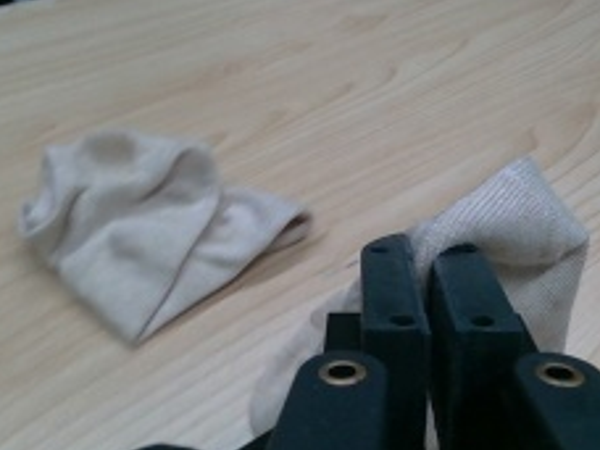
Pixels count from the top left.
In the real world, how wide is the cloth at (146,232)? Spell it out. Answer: eighty-three millimetres
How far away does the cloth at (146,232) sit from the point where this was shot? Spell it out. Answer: two hundred twenty-one millimetres
